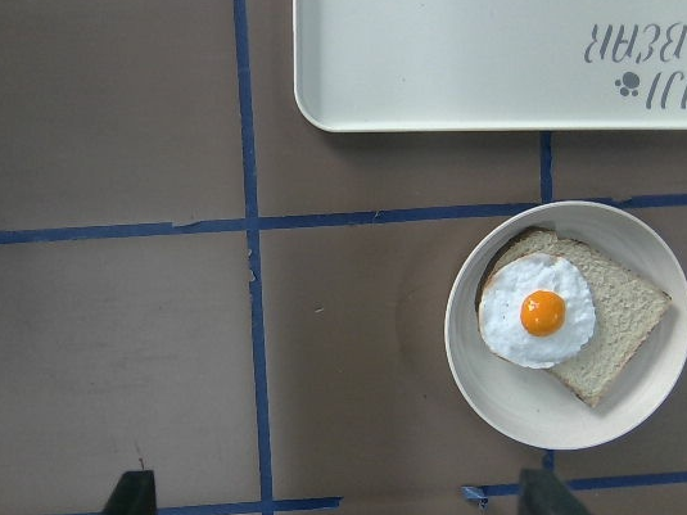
From the camera's view, which way would the fried egg @ (x=537, y=315) have to be slid to move it toward the gripper, left or right? -> left
Which side edge, left or right, could the fried egg @ (x=537, y=315) reach only after the longer sideways trip? -> left
